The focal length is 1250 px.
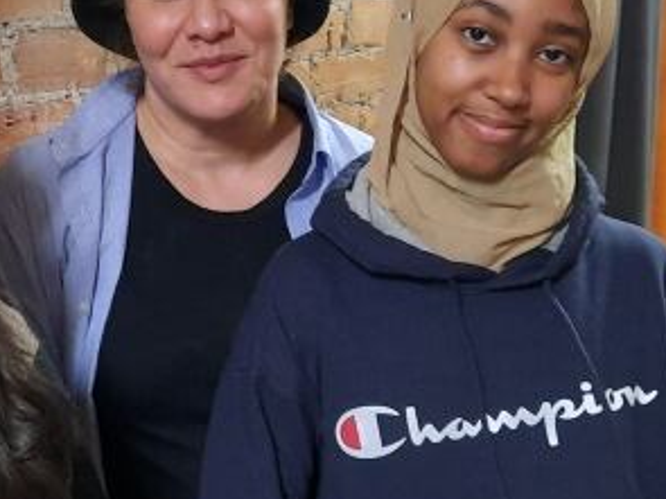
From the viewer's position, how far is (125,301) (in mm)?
1347

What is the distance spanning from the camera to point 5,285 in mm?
1337

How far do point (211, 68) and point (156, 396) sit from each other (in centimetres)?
35

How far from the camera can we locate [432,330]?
1.16 m

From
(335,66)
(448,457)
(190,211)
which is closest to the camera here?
(448,457)

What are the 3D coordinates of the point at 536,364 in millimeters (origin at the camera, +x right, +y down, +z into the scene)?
(180, 104, 1171)

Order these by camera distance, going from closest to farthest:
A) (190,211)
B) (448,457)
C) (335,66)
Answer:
(448,457) → (190,211) → (335,66)

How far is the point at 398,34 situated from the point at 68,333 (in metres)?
0.47

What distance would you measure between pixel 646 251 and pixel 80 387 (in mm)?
594

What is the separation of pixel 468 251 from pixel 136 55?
1.54ft

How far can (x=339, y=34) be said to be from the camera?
2043 mm

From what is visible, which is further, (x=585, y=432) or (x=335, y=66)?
(x=335, y=66)

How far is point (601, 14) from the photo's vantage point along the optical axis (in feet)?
3.96

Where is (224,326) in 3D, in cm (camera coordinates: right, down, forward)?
(-12, 8, 134)

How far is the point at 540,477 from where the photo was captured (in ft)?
3.80

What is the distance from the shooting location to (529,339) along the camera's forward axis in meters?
1.18

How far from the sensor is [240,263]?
1.37 meters

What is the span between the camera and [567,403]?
1171mm

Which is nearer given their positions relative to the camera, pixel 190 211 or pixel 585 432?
pixel 585 432

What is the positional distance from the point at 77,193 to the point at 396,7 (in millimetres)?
392

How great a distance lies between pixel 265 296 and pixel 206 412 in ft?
0.73

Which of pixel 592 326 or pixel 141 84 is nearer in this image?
pixel 592 326

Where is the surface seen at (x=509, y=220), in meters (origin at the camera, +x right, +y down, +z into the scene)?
(0.16, -0.03, 1.20)
